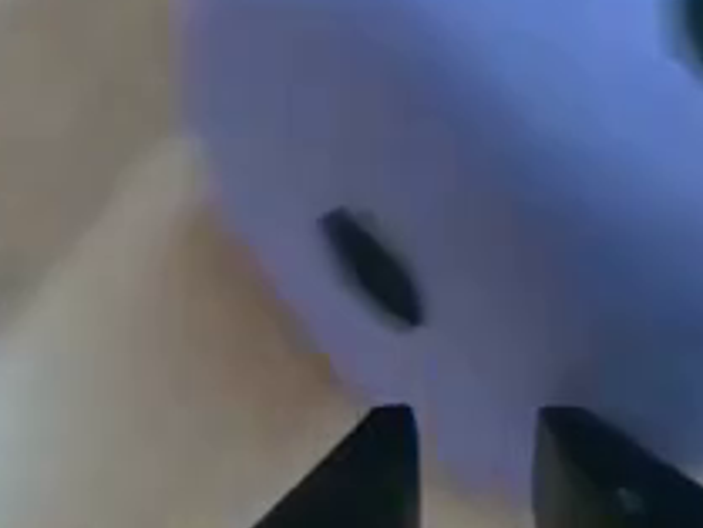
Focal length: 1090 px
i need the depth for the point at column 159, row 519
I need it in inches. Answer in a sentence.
The point at column 159, row 519 sits about 5.9 inches away.
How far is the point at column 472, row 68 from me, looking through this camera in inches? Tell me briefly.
Looks like 3.7 inches.
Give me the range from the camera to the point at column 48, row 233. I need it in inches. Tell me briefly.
Somewhere near 6.4 inches.
